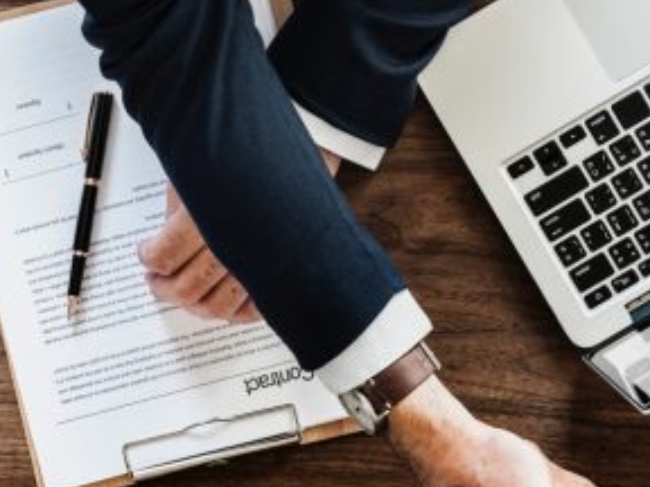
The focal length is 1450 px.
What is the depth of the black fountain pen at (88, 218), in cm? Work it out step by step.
Edges: (103, 90), (69, 317)
True size across the line of sight ≈ 19.8 cm
Apparent size = sqrt((103 - 69)^2 + (317 - 90)^2) = 230 px
Distance from the camera = focal length * true size / apparent size = 1450 * 19.8 / 230 = 124.8 cm
